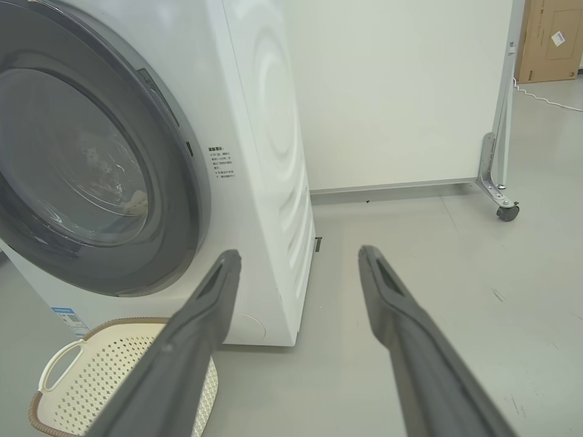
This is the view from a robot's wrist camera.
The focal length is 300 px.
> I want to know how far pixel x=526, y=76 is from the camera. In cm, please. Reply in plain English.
Maybe 231.9 cm.
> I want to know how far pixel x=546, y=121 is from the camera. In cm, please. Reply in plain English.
Maybe 159.0 cm.
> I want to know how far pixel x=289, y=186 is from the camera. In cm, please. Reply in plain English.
Maybe 64.8 cm.
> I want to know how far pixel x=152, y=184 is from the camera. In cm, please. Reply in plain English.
Maybe 44.6 cm.
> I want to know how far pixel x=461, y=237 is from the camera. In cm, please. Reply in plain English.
Maybe 88.2 cm.
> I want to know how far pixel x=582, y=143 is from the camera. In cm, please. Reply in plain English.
Maybe 128.2 cm.
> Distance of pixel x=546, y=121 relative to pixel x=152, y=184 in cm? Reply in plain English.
They're about 203.9 cm apart.
